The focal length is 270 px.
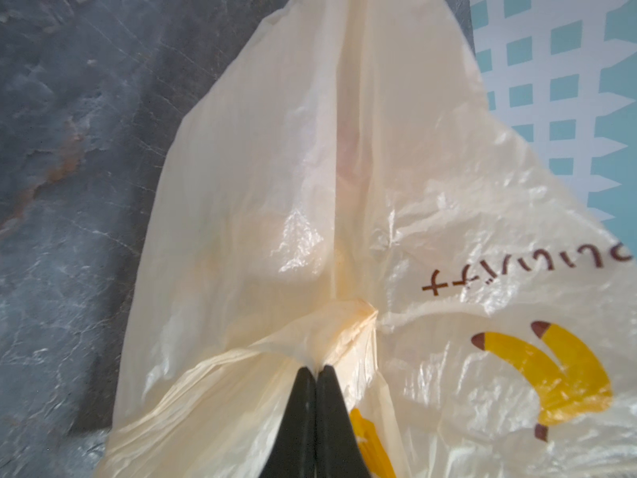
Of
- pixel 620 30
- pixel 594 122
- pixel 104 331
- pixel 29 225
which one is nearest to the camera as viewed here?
pixel 29 225

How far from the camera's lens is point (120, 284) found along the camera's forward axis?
0.133m

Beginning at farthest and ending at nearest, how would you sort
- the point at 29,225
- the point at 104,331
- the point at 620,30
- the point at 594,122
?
the point at 594,122 → the point at 620,30 → the point at 104,331 → the point at 29,225

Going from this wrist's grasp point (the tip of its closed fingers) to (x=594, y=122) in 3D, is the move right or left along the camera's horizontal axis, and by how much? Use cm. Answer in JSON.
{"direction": "right", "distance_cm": 39.3}

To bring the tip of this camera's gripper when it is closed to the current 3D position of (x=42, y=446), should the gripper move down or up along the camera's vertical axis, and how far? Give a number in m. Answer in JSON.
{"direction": "down", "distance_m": 0.041}

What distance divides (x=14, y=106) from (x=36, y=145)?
0.014 metres

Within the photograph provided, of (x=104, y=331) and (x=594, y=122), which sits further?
(x=594, y=122)

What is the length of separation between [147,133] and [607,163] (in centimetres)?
58.3

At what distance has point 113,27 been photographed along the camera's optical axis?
0.384 ft

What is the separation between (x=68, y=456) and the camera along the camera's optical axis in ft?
0.425

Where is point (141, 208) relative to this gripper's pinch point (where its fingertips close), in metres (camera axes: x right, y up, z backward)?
(-0.088, 0.063, -0.039)

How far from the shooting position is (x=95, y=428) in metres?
0.135

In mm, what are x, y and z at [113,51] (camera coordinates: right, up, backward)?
(-94, 81, -118)

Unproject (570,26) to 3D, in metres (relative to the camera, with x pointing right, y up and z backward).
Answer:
(0.319, 0.251, -0.336)

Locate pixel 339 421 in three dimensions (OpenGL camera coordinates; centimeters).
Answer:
(0.5, -4.3, -6.9)

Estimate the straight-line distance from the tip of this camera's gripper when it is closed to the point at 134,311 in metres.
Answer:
0.103

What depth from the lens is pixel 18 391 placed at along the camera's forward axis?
0.376 feet

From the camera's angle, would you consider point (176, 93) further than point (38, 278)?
Yes

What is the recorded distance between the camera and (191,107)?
5.63 inches

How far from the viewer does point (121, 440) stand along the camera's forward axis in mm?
137

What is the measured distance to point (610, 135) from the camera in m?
0.379

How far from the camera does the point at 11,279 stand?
0.354 feet

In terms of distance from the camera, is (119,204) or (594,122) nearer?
(119,204)

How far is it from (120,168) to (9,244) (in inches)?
1.95

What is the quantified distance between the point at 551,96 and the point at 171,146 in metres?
0.510

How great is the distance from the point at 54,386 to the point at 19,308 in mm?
38

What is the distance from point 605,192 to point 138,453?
638 millimetres
